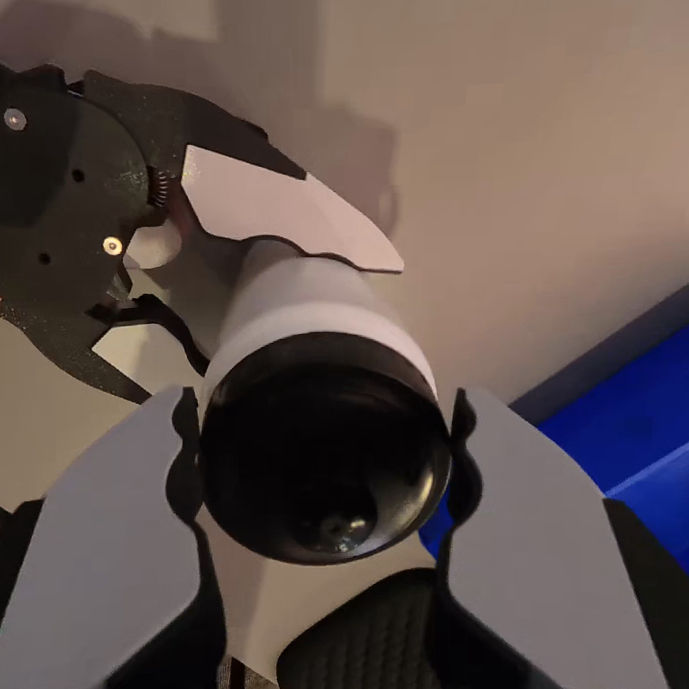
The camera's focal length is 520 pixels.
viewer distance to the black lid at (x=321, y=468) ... 0.117 m.
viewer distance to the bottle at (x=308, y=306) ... 0.145 m.
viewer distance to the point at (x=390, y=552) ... 0.398 m.
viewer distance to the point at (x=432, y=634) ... 0.071 m.
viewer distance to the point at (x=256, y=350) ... 0.134 m.
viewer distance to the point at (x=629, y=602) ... 0.069 m.
